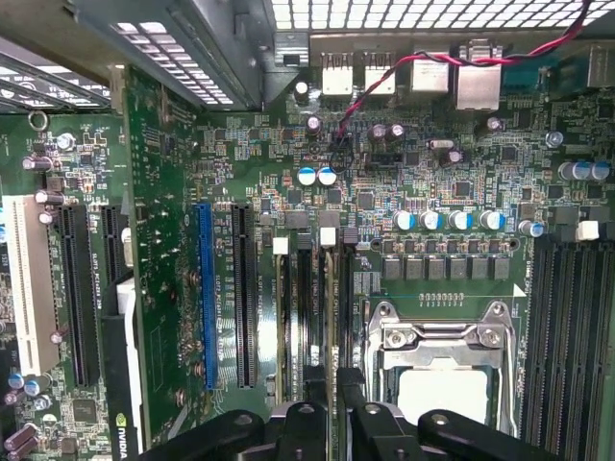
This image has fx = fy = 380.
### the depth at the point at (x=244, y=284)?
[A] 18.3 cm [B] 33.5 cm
[A]

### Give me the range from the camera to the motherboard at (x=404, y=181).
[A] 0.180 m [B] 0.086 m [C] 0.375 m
[A]

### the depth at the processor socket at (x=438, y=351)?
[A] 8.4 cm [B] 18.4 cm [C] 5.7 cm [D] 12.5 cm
[B]

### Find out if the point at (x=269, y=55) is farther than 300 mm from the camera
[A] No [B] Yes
[A]

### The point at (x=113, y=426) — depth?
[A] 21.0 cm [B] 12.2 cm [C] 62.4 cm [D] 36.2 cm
[B]

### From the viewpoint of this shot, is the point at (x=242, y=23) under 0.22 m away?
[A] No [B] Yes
[B]

